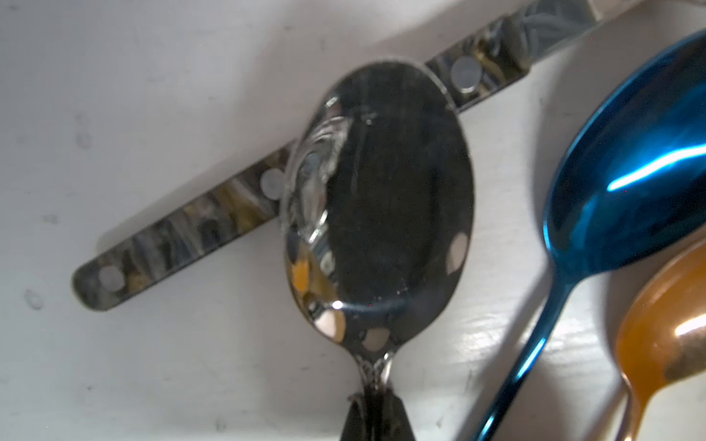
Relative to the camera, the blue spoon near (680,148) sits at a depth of 2.5in.
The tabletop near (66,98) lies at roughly 2.8in from the camera.
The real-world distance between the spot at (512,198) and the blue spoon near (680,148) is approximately 1.4in.
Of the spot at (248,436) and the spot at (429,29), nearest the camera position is the spot at (429,29).
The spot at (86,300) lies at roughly 3.2in from the camera.
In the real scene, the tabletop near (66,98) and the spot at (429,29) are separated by 3.0in, point to point.
